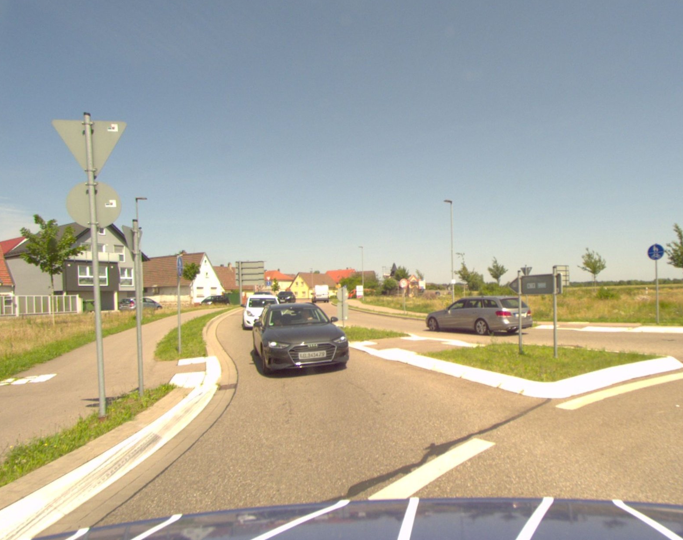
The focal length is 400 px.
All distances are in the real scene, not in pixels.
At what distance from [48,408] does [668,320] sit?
68.0ft

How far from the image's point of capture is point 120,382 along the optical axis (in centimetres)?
961

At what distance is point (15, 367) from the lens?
1206cm

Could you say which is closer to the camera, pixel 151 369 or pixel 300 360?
pixel 300 360

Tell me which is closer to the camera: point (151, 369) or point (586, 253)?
point (151, 369)

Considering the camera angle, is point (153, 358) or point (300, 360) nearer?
point (300, 360)

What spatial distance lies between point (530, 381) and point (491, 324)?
778 centimetres

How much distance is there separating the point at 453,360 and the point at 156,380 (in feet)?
21.6

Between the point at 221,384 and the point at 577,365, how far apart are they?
727cm

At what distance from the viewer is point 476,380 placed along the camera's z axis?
643cm

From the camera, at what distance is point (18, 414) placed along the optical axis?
7.44 metres

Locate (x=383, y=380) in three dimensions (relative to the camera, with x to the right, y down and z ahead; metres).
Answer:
(0.88, 2.18, 7.69)

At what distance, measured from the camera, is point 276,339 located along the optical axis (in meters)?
8.59

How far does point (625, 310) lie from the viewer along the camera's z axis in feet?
68.4

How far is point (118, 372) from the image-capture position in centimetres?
1089

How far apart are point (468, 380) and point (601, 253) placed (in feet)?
161

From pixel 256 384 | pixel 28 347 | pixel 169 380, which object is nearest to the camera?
pixel 256 384

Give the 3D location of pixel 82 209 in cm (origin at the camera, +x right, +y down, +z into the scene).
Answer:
(-303, -71, 558)

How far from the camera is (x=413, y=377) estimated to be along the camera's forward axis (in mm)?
7806

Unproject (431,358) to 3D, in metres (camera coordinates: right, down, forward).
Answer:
(2.28, 2.20, 9.46)

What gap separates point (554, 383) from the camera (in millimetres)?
5708

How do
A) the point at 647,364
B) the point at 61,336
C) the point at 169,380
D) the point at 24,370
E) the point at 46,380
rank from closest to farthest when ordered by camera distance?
the point at 647,364
the point at 169,380
the point at 46,380
the point at 24,370
the point at 61,336

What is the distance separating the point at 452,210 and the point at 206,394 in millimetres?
23938
